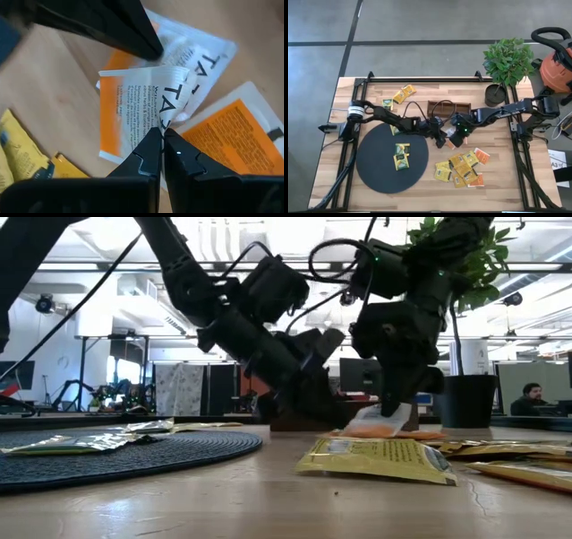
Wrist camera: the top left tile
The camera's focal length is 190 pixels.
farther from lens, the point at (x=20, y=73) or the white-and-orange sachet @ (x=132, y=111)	The point at (x=20, y=73).
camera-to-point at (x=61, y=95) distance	16.9 cm.
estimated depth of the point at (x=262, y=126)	11.2 cm.
